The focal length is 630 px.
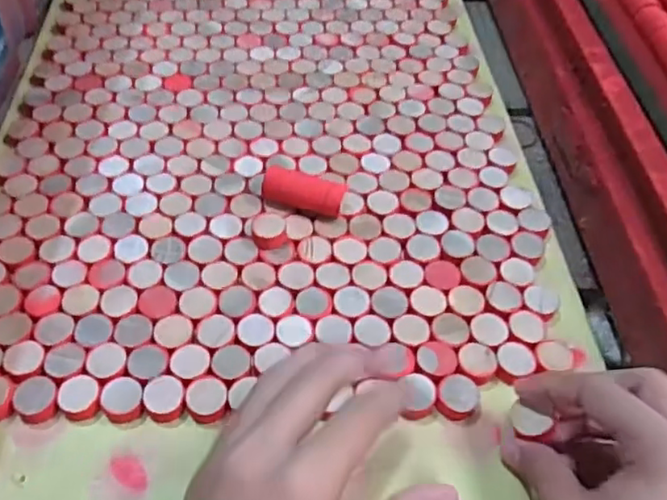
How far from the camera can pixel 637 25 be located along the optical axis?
1.679 feet

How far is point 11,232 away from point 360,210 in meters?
0.227

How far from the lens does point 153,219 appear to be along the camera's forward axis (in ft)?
1.344

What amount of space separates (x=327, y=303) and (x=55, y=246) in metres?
0.176

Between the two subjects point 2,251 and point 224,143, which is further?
point 224,143

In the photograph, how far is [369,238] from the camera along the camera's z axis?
0.410 metres

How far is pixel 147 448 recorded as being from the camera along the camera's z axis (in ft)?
1.060

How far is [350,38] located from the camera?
22.00 inches

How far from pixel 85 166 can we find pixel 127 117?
0.192 feet

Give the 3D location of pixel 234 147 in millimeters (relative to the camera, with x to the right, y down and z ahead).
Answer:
(-73, -75, 458)

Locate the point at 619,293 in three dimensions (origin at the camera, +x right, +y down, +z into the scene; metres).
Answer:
(0.174, 0.027, 0.391)

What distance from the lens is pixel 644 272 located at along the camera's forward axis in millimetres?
366

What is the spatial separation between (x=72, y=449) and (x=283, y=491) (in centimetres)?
15.8

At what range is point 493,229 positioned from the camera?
0.421 metres

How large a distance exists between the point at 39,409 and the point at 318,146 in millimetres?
257

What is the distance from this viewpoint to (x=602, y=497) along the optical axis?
0.263 metres

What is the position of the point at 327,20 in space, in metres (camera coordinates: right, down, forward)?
(-0.005, -0.209, 0.574)

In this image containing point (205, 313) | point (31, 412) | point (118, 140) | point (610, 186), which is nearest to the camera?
point (31, 412)

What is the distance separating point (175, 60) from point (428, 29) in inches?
9.00

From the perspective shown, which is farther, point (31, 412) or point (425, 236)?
point (425, 236)

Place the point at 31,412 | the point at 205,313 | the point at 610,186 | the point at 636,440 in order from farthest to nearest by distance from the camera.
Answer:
the point at 610,186 → the point at 205,313 → the point at 31,412 → the point at 636,440

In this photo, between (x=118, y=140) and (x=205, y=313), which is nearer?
(x=205, y=313)

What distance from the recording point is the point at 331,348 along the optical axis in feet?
0.948
